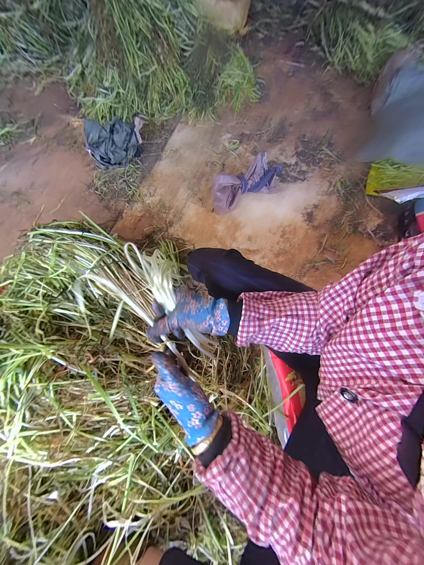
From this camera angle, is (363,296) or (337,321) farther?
(337,321)

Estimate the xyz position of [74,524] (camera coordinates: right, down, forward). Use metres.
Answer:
(-0.315, 0.554, 0.431)

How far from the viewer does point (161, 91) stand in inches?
39.14

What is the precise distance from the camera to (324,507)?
21.9 centimetres

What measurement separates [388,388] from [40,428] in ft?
2.07

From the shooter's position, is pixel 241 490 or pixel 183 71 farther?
pixel 183 71

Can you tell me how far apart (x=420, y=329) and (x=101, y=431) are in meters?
0.62

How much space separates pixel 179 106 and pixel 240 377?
1325 mm

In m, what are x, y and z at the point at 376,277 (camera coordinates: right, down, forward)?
(0.213, -0.006, 0.245)

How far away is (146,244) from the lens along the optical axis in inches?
31.65

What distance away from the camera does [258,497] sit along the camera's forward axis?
221 millimetres

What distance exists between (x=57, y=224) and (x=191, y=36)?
136.6 centimetres

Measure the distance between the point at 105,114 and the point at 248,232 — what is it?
1.03 meters

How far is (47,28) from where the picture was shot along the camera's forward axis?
114.3 centimetres

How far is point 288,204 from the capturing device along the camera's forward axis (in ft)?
2.85

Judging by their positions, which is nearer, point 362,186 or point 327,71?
point 362,186

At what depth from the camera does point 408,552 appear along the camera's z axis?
0.521ft

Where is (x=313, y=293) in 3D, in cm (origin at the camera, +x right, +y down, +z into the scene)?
(18.1, 2.0, 33.7)

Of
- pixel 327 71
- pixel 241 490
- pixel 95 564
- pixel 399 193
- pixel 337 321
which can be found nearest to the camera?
pixel 241 490

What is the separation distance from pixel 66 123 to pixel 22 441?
1402 mm

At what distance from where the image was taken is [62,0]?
1177mm

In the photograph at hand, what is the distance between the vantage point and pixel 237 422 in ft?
0.89

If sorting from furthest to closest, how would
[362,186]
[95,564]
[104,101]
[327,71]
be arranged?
[327,71]
[104,101]
[362,186]
[95,564]
